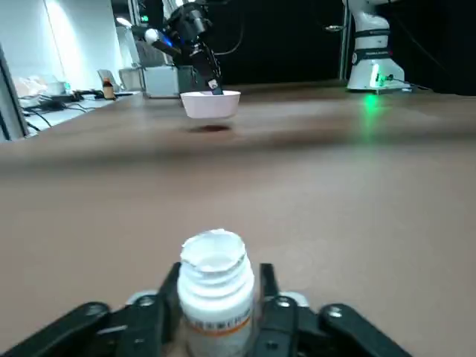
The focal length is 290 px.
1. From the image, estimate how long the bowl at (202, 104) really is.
Tip to tip, the bowl at (202, 104) measures about 0.102 m.
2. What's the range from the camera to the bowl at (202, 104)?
The bowl at (202, 104) lies at roughly 0.533 m from the camera.
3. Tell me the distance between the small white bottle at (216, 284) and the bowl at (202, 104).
The distance from the small white bottle at (216, 284) to the bowl at (202, 104) is 0.460 m.
